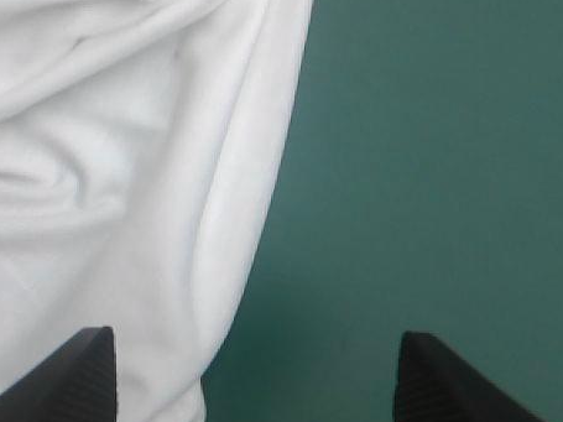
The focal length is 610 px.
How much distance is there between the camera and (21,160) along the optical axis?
10.55 inches

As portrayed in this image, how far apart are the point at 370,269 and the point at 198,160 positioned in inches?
3.62

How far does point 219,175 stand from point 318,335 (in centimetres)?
8.5

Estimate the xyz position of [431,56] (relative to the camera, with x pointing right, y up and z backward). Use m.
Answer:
(0.070, 0.072, -0.292)

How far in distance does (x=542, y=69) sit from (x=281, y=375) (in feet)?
0.610

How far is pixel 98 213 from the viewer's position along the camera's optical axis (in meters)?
0.269

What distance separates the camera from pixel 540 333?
11.05 inches

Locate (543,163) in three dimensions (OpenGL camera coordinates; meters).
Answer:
(0.120, 0.022, -0.290)

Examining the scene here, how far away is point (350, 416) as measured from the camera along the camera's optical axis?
26.9 cm

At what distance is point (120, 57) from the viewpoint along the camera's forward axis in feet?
0.912

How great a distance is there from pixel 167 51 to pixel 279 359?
0.149 m

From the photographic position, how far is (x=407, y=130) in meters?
0.287

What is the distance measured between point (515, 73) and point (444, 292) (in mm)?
108

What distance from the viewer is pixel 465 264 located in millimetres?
281

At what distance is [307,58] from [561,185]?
0.130 metres

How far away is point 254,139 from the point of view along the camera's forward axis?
0.280 meters

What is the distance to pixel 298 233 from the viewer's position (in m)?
0.276

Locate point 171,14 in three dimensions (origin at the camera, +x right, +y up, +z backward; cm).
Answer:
(-5.1, 9.1, -28.3)
